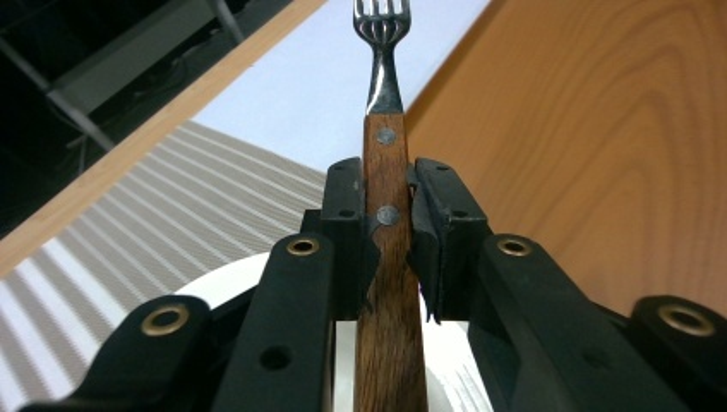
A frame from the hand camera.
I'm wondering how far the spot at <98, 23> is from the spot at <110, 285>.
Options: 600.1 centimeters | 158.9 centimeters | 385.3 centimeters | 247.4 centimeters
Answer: 158.9 centimeters
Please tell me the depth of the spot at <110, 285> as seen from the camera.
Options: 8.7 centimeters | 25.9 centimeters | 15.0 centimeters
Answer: 25.9 centimeters
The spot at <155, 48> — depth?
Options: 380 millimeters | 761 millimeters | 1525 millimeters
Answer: 1525 millimeters
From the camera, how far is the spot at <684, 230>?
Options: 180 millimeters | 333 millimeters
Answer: 180 millimeters
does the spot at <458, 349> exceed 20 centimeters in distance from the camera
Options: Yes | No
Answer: No
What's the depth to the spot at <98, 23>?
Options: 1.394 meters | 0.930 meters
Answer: 1.394 meters
